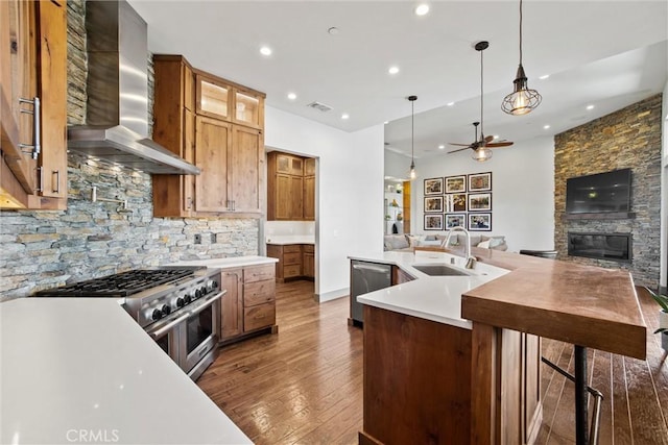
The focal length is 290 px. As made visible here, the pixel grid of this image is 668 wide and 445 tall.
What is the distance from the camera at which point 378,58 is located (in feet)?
9.60

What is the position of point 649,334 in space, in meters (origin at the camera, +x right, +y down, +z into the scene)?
(4.00, 1.41, 3.64)

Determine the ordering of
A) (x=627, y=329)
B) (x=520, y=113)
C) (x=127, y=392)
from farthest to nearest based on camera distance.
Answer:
1. (x=520, y=113)
2. (x=627, y=329)
3. (x=127, y=392)

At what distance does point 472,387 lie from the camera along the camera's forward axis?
4.03ft

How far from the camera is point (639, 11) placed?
225 centimetres

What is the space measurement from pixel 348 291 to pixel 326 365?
2561mm

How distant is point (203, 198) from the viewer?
309cm

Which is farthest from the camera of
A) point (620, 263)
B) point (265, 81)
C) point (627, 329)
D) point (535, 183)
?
point (535, 183)

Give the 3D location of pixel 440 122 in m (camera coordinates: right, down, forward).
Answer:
(2.43, -2.27, 6.52)

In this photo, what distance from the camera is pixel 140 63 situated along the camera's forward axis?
2.40 meters

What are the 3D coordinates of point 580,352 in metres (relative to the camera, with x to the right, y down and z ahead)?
(1.09, 0.58, 1.27)

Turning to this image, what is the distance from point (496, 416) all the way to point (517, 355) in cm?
36

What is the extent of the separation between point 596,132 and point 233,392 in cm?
869

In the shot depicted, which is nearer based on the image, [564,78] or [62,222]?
[62,222]

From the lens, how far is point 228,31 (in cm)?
251

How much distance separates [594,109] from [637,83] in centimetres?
114

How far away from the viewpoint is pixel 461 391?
1.30 meters

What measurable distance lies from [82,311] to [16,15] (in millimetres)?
1276

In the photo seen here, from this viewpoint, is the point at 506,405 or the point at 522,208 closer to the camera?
the point at 506,405

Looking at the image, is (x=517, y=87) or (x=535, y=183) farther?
(x=535, y=183)

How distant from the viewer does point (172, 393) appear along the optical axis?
67 centimetres

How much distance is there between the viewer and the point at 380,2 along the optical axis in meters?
2.17

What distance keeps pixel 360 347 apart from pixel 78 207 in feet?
9.26
